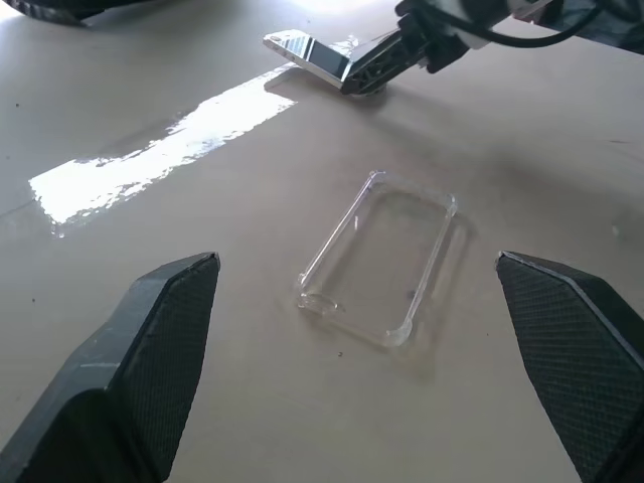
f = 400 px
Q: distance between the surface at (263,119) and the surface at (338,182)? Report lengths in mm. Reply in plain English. Straight-line distance, the surface at (263,119) to the surface at (338,182): 89 millimeters.
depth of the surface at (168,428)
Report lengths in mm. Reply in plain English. The depth at the surface at (168,428) is 70 millimeters.
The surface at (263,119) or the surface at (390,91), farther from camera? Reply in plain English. For the surface at (263,119) versus the surface at (390,91), the deeper object is the surface at (390,91).
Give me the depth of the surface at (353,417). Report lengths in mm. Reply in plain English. The depth of the surface at (353,417) is 158 millimeters.
